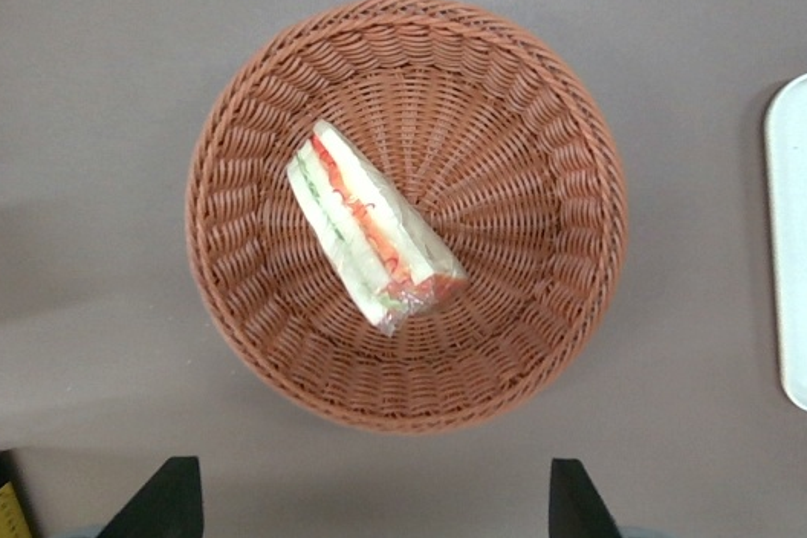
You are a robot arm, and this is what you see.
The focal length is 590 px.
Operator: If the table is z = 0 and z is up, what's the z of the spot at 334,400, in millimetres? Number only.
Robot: 50
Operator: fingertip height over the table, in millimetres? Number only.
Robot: 298
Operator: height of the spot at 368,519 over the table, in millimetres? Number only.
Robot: 0
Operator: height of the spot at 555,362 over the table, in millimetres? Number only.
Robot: 57
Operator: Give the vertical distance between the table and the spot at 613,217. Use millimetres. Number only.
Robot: 59
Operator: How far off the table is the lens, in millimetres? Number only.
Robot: 444
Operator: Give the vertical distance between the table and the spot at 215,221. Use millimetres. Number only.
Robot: 45
